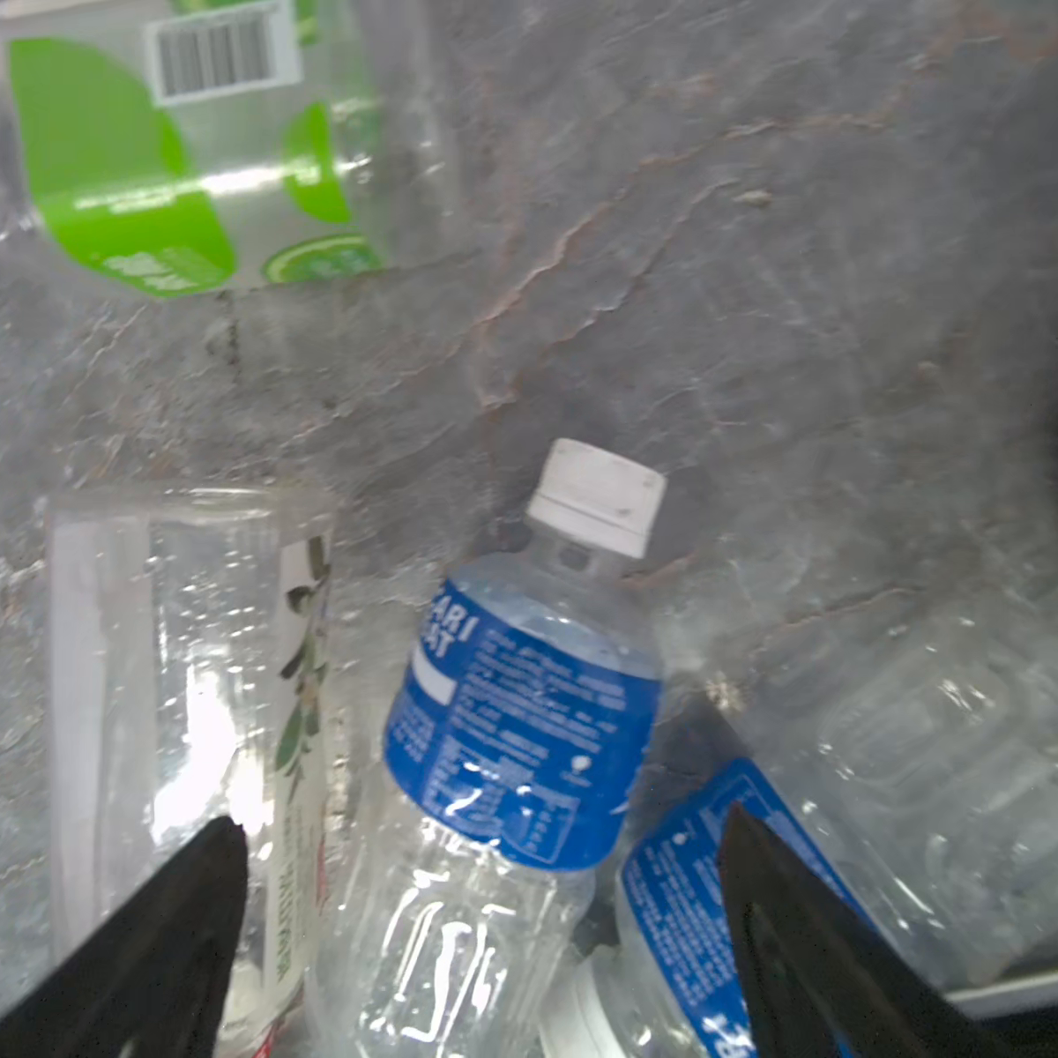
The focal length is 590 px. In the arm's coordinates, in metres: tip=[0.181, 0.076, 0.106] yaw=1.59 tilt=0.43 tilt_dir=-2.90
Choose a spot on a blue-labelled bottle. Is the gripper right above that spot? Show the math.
Blue-labelled bottle: at (520, 724)
Going straight down, the gripper lands at: (493, 743)
Error right in the image ≈ 0.006 m
Error up in the image ≈ 0.004 m
Image right, in the arm's axes = (cos(yaw), sin(yaw)) = (cos(1.59), sin(1.59)) = (-0.019, 1.000)
Image up, in the arm's axes = (-sin(yaw), cos(yaw)) = (-1.000, -0.019)
Move = error right × image right + error up × image up = 0.006 × (-0.019, 1.000) + 0.004 × (-1.000, -0.019) = (-0.004, 0.006) m
New position = tip + move = (0.181, 0.076) + (-0.004, 0.006) = (0.177, 0.082) m
Distance to move = √((-0.004)² + 0.006²) = 0.007 m
Lined up (within 0.02 m)? 0.007 < 0.02, so yes
